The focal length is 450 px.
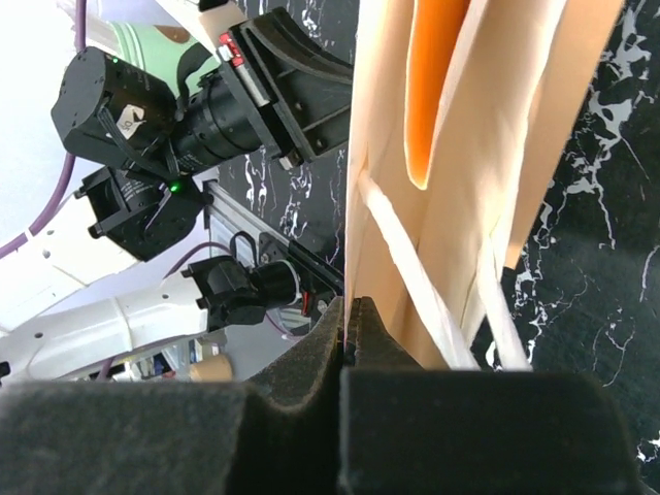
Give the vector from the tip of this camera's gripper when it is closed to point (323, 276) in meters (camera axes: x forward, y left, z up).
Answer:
(0.440, 0.014, -0.019)

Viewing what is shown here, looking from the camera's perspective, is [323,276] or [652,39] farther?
[323,276]

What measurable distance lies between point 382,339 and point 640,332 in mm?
270

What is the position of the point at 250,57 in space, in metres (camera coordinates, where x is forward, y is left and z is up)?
(0.294, 0.051, 0.122)

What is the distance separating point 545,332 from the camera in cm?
34.1

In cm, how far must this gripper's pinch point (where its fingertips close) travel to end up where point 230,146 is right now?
23.4

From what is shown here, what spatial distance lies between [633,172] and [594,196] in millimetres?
29

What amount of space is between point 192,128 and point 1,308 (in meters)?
0.214

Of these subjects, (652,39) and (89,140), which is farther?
(89,140)

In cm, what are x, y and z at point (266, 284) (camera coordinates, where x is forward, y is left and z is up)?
(59.2, 8.1, -4.8)

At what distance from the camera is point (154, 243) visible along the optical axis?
39.4 centimetres

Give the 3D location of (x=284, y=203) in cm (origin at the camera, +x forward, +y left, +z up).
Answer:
(63.1, 6.2, 6.1)

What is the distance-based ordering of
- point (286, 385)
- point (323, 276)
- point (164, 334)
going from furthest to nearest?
1. point (323, 276)
2. point (164, 334)
3. point (286, 385)

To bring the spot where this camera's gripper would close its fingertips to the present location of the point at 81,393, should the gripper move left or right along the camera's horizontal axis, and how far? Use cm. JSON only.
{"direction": "left", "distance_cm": 2.5}

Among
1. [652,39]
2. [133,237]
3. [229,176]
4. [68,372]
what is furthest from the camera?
[229,176]

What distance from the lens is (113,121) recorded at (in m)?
0.300

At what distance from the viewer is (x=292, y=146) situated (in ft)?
1.064

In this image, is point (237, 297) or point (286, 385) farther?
point (237, 297)

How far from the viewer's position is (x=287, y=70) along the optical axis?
0.306m

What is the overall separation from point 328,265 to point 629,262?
1.193 ft

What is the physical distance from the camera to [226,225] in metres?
0.811

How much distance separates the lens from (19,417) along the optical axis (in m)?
0.033

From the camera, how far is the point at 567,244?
1.024ft

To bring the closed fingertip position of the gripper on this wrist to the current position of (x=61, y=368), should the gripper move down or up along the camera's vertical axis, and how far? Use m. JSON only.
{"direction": "down", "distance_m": 0.101}

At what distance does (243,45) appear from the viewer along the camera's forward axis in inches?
11.49

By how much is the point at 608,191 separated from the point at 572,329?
0.108 m

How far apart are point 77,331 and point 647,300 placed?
19.92 inches
